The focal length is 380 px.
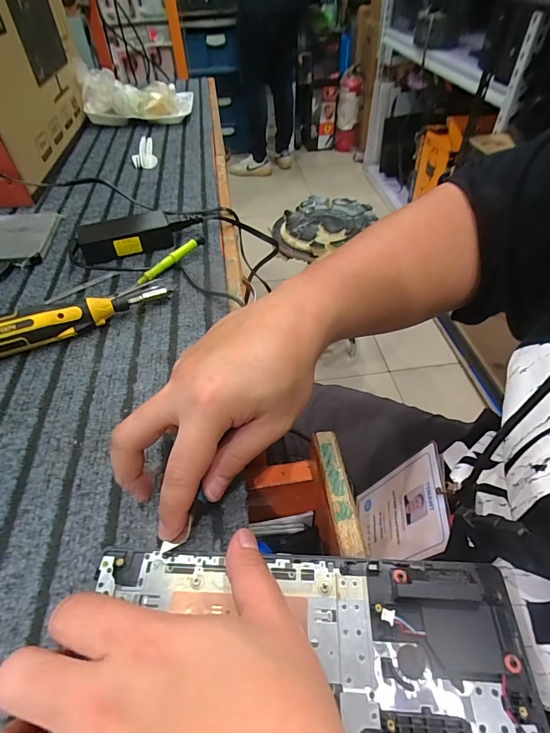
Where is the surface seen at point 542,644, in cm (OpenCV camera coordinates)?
(14.3, 14.9, 20.5)

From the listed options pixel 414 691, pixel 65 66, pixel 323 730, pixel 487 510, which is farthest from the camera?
pixel 65 66

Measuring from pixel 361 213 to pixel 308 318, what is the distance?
1035 mm

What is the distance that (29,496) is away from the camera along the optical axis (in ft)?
0.902

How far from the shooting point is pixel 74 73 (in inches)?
32.81

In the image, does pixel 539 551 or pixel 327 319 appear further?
pixel 327 319

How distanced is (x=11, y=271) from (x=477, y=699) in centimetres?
57.8

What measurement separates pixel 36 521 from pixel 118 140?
0.801 meters

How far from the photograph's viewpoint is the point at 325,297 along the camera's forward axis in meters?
0.267

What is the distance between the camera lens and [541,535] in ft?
0.655

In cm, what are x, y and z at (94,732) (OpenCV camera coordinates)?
(-6.8, 13.7, 14.3)

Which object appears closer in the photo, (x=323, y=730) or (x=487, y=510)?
(x=323, y=730)

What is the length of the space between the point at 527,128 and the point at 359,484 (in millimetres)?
1213

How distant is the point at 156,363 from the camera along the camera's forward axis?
357 mm

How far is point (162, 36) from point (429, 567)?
204.2 centimetres

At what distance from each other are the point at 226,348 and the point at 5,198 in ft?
1.845

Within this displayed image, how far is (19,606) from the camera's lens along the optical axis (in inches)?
9.03

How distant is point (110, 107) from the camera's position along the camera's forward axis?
838 millimetres

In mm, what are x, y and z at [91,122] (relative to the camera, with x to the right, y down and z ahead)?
(-409, -543, 851)

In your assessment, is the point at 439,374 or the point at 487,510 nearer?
the point at 487,510

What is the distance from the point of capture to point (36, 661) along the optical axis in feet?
0.536

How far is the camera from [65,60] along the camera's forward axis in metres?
0.805

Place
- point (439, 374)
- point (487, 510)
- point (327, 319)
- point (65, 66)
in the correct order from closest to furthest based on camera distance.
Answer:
1. point (327, 319)
2. point (487, 510)
3. point (65, 66)
4. point (439, 374)
